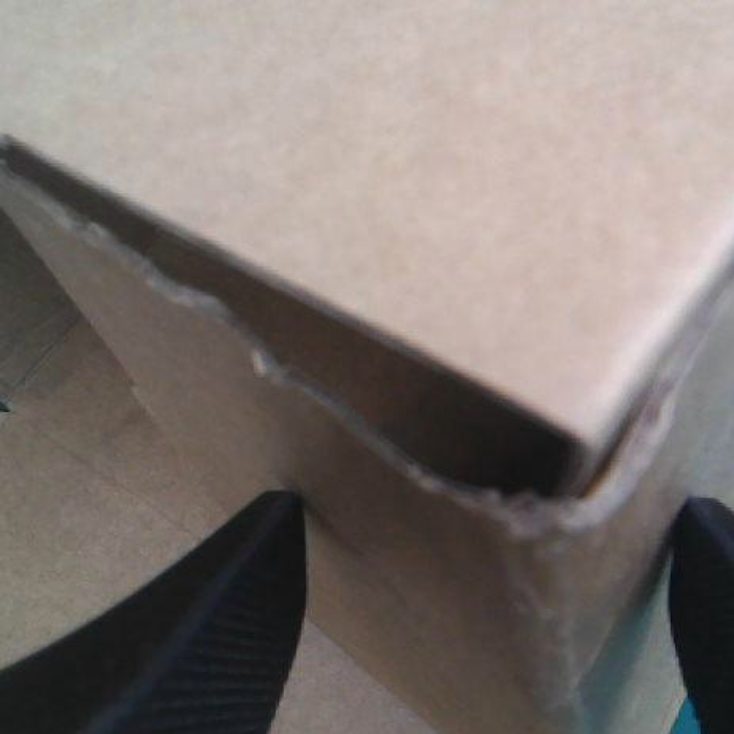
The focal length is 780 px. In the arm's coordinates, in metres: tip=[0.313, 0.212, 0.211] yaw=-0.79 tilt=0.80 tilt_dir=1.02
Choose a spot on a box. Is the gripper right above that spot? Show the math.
Box: at (498, 278)
Going straight down, the gripper lands at: (488, 549)
Offset right in the image ≈ 0.013 m
Offset up in the image ≈ 0.017 m
Image right, in the arm's axes = (cos(yaw), sin(yaw)) = (cos(-0.79), sin(-0.79)) = (0.704, -0.710)
Image up, in the arm's axes = (-sin(yaw), cos(yaw)) = (0.710, 0.704)
Move = offset right × image right + offset up × image up = 0.013 × (0.704, -0.710) + 0.017 × (0.710, 0.704) = (0.021, 0.003) m
Target = tip + move = (0.313, 0.212) + (0.021, 0.003) = (0.334, 0.215) m
Length of the move = √(0.021² + 0.003²) = 0.021 m
Lined up (within 0.02 m)? 0.021 ≥ 0.02, so no
